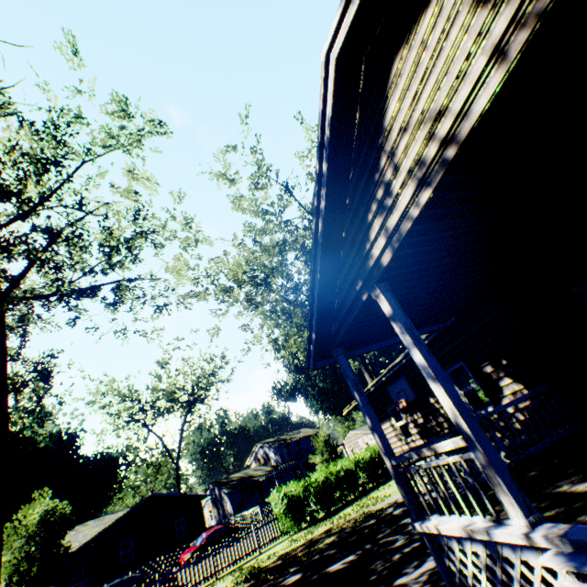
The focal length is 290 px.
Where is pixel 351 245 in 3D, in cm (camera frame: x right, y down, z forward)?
(105, -87, 530)

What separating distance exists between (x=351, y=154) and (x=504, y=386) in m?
8.10

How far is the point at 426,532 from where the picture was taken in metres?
5.09

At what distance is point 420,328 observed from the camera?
26.9ft

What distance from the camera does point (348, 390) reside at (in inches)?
1917

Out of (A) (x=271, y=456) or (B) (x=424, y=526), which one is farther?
(A) (x=271, y=456)

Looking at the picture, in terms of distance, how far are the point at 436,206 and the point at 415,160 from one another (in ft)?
2.03

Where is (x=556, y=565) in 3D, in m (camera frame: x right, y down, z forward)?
(2.36, 2.44, 2.63)

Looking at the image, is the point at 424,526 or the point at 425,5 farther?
the point at 424,526

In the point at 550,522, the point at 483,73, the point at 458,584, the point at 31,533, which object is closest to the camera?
the point at 483,73

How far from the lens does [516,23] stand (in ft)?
7.80

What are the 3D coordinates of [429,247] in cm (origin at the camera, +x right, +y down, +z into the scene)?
(210, -71, 452)

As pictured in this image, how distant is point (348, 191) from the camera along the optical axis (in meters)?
5.05

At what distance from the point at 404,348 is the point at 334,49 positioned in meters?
63.0

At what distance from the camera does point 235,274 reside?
76.6ft

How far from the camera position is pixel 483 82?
2.70m

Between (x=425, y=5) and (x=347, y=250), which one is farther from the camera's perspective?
(x=347, y=250)

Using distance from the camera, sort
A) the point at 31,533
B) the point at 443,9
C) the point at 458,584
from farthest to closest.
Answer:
the point at 31,533
the point at 458,584
the point at 443,9

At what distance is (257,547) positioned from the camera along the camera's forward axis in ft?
52.2

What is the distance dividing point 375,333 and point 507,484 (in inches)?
153

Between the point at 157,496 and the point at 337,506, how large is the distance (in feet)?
72.7

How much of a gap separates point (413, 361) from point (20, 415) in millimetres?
18823

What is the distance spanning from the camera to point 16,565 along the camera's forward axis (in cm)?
1938
